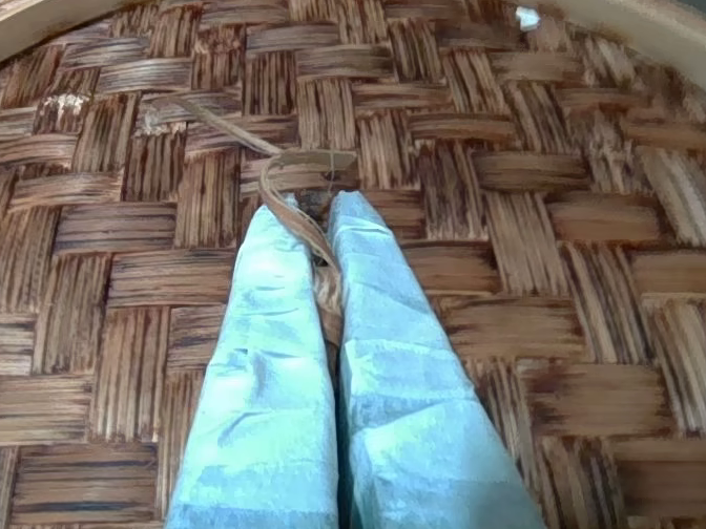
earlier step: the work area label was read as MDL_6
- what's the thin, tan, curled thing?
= it's a loose strip that looks like bamboo or cane.
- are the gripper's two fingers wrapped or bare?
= wrapped
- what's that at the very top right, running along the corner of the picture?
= a pale curved rim
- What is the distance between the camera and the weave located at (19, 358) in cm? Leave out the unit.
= 13.3
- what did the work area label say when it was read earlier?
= the label was read as MDL_6.
